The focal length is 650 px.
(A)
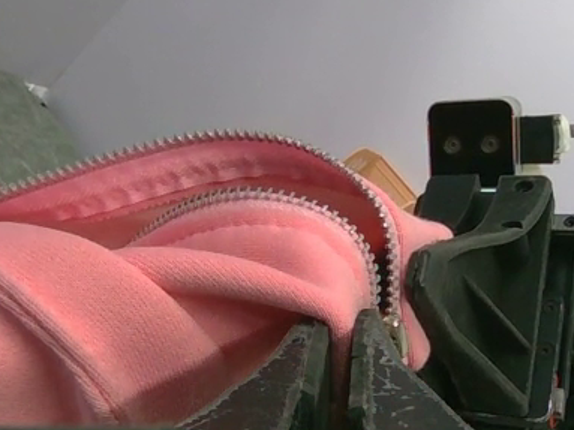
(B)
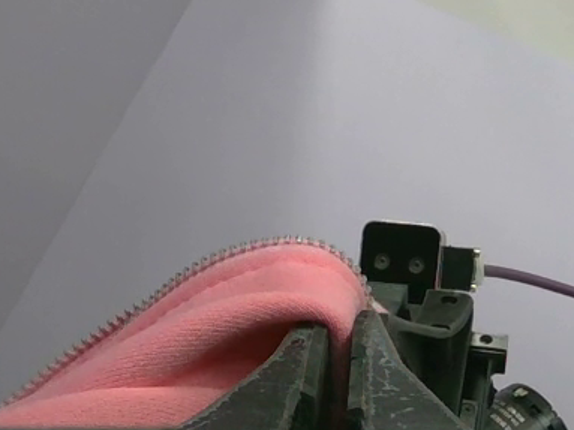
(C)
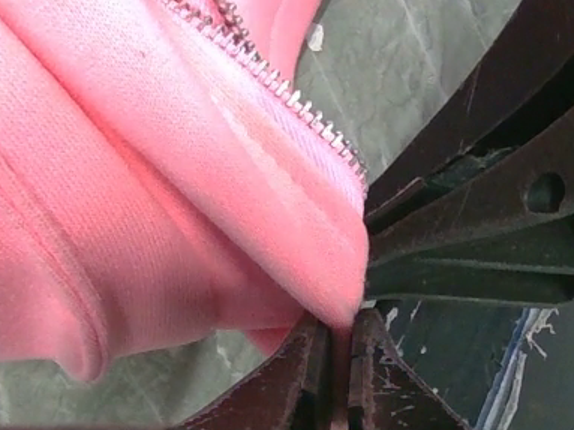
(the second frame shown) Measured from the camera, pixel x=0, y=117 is 80.7 cm away.
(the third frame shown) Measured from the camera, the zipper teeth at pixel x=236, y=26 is 11.4 cm away.
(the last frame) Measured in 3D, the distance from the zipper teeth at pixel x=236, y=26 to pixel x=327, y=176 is 3.0 cm.
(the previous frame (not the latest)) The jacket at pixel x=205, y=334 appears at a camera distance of 13.4 cm.
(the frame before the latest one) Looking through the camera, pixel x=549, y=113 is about 81.4 cm away.
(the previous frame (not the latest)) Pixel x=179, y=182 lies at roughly 92.3 cm from the camera.
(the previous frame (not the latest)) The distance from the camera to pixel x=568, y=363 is 73.3 cm.
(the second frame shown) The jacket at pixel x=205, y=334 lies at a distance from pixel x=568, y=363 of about 71.2 cm.
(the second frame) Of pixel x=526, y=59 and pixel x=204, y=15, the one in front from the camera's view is pixel x=526, y=59.
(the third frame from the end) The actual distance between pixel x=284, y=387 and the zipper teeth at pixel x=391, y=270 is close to 7.9 cm.
